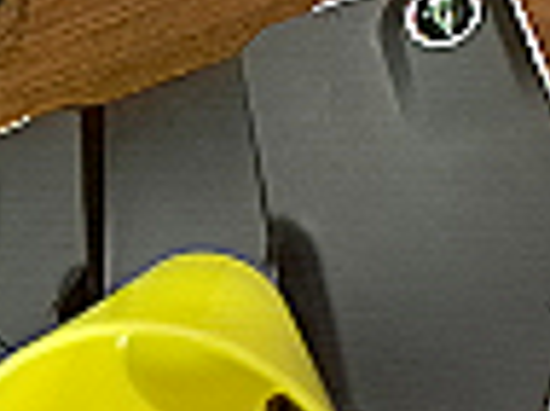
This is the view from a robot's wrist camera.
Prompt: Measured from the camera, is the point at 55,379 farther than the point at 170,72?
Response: No.

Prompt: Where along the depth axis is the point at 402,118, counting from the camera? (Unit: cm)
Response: 43 cm, roughly.

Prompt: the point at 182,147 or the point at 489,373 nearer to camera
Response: The closer one is the point at 489,373.

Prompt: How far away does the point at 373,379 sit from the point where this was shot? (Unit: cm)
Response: Looks like 39 cm.

